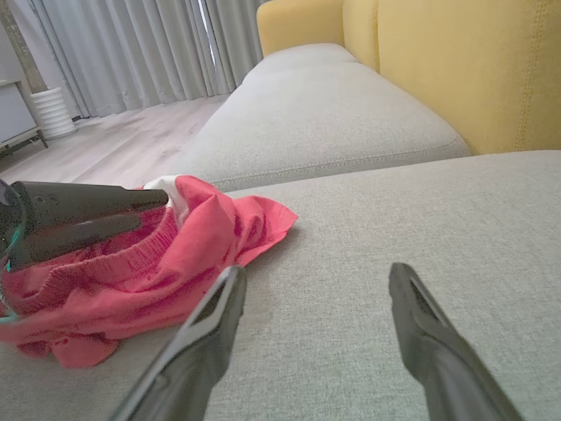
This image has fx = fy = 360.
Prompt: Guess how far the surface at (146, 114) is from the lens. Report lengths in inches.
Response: 131.9

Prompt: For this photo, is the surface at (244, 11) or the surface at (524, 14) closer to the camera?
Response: surface at (524, 14)

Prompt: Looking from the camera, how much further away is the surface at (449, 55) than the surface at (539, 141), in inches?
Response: 7.8

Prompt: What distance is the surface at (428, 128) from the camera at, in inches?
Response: 24.6

